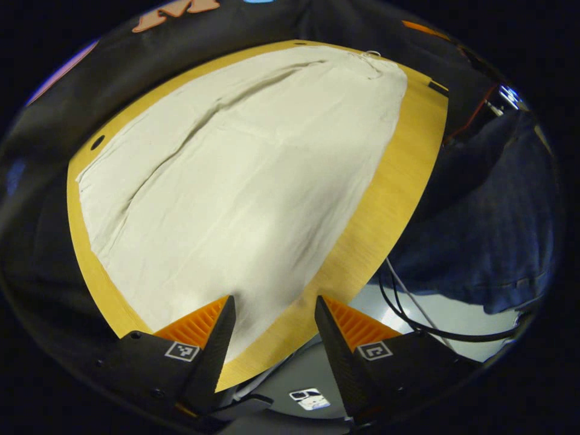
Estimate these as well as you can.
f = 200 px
point (389, 335) or the trousers located at (244, 180) nearer to camera
A) point (389, 335) B) the trousers located at (244, 180)
A)

How much distance lies between the trousers located at (244, 180) and point (389, 335), point to point?
A) 34.4cm B) 49.4cm C) 16.7cm D) 24.0cm
C)

Depth estimate for point (205, 251), please.
A) 7.6cm B) 14.8cm C) 2.0cm D) 3.9cm
B)

For the log: distance between point (174, 186) and point (296, 258)?
A) 26.7cm B) 51.3cm C) 98.5cm D) 13.9cm
D)

distance from camera to point (135, 235)?
A) 4.1cm B) 7.9cm C) 15.1cm
C)

how far away is point (162, 280) from the camera in this shot
A) 7.0cm B) 14.1cm
B)

How far is point (174, 186) from where the picture was taken?
A) 64.2cm B) 32.5cm C) 16.5cm
C)

Could you figure out which of point (296, 258) and point (297, 142) is farther away?
A) point (296, 258) B) point (297, 142)
B)

